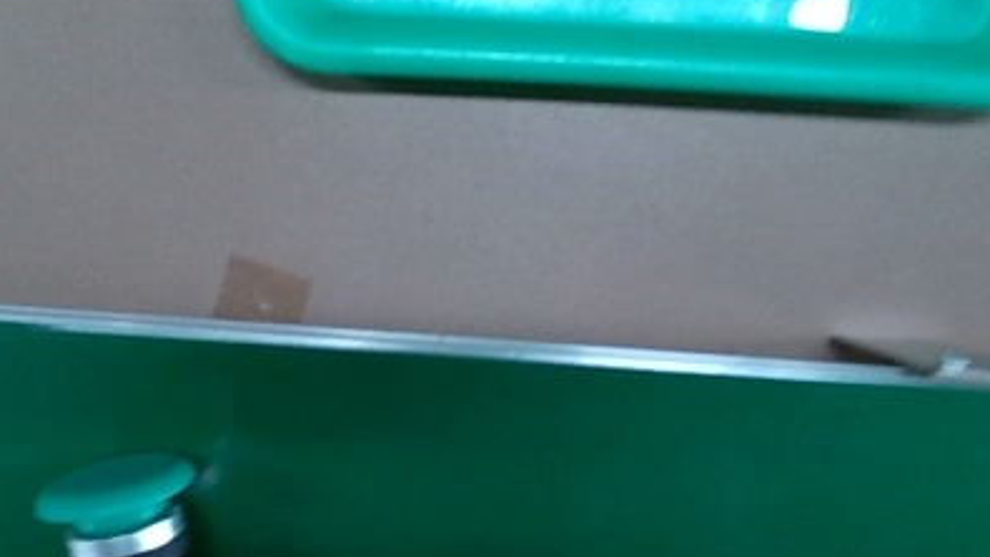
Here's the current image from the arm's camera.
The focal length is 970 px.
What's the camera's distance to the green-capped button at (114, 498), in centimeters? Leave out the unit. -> 24.6
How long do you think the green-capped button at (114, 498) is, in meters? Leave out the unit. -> 0.041
